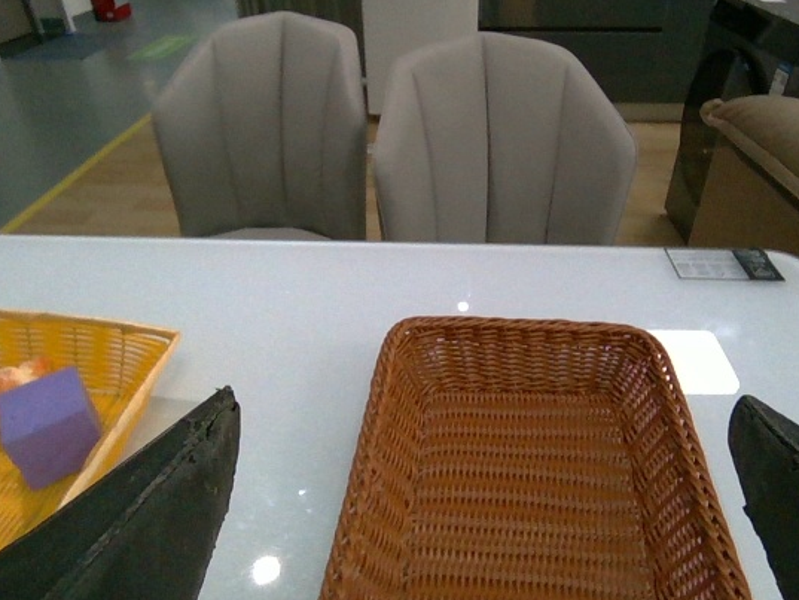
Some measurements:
fingertip plane to the brown basket seen at (530, 487) ... 25 centimeters
left or right from the gripper to the brown basket seen at (530, 487) ... right
Vertical direction from the tool axis to the brown basket seen at (530, 487) in wrist view ... down
